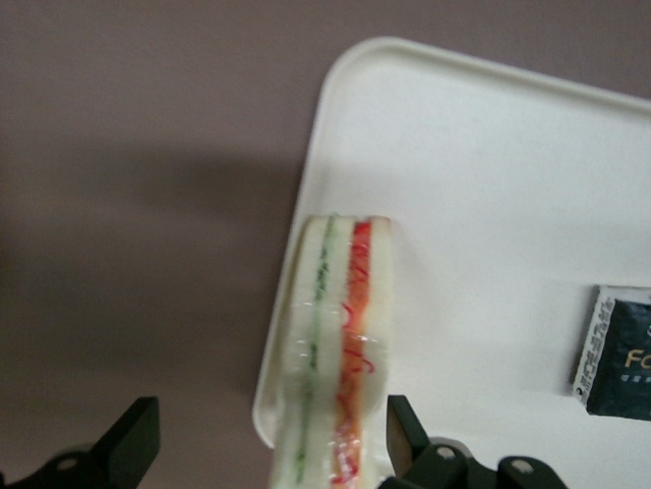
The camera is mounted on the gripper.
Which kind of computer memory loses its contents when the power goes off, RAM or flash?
RAM
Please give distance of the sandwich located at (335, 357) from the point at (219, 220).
approximately 0.119 meters
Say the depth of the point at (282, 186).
approximately 0.234 meters
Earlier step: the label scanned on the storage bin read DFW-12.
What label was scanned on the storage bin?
DFW-12
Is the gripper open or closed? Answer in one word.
Open
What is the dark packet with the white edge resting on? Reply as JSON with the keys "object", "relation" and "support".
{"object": "dark packet", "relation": "on", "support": "white tray"}
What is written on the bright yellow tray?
The tray is white, not yellow.
